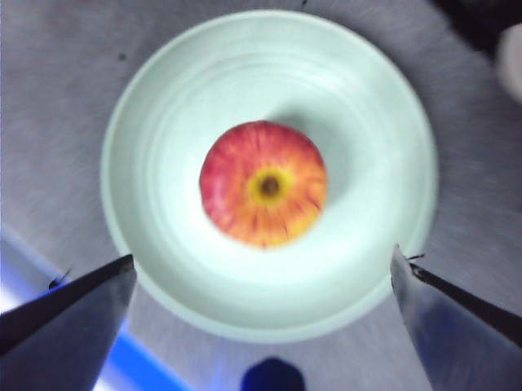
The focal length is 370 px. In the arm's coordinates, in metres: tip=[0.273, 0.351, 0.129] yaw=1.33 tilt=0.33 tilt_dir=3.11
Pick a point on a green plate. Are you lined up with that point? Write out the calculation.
Green plate: pixel (296, 69)
Where the gripper would land: (273, 241)
Offset right in the picture ≈ 0.010 m
Offset up in the picture ≈ 0.098 m
Picture right, in the arm's axes = (cos(yaw), sin(yaw)) = (cos(1.33), sin(1.33)) = (0.238, 0.971)
Picture up, in the arm's axes = (-sin(yaw), cos(yaw)) = (-0.971, 0.238)
Move = offset right × picture right + offset up × picture up = 0.010 × (0.238, 0.971) + 0.098 × (-0.971, 0.238) = (-0.093, 0.033) m
Target = tip + move = (0.273, 0.351) + (-0.093, 0.033) = (0.180, 0.384) m
Length of the move = √((-0.093)² + 0.033²) = 0.099 m
Lined up (within 0.02 m)? 0.099 ≥ 0.02, so no
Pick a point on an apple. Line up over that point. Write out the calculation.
Apple: pixel (263, 179)
Where the gripper would land: (273, 241)
Offset right in the picture ≈ -0.005 m
Offset up in the picture ≈ 0.031 m
Picture right, in the arm's axes = (cos(yaw), sin(yaw)) = (cos(1.33), sin(1.33)) = (0.238, 0.971)
Picture up, in the arm's axes = (-sin(yaw), cos(yaw)) = (-0.971, 0.238)
Move = offset right × picture right + offset up × picture up = -0.005 × (0.238, 0.971) + 0.031 × (-0.971, 0.238) = (-0.031, 0.003) m
Target = tip + move = (0.273, 0.351) + (-0.031, 0.003) = (0.242, 0.354) m
Length of the move = √((-0.031)² + 0.003²) = 0.031 m
Lined up to begin with (within 0.02 m)? 0.031 ≥ 0.02, so no
